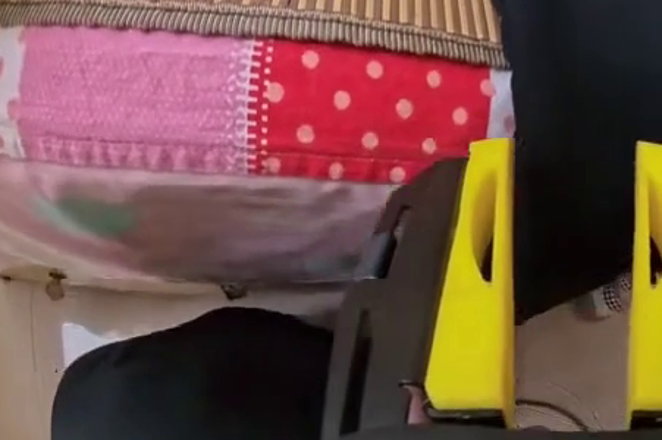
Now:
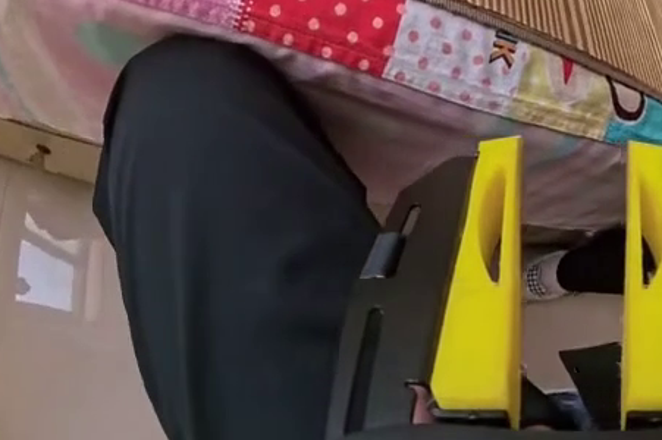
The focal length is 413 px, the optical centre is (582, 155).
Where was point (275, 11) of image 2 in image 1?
[306, 134]
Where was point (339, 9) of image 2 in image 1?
[403, 108]
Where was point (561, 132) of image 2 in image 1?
out of view
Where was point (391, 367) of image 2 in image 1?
on the gripper
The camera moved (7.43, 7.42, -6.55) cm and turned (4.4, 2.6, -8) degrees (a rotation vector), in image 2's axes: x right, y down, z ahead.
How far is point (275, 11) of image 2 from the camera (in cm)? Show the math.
In image 1: (306, 134)
Lens distortion: too large to triangulate
Estimated depth: about 20.1 cm
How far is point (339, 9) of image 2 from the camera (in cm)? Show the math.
In image 1: (403, 108)
Lens distortion: too large to triangulate
Estimated depth: about 22.7 cm
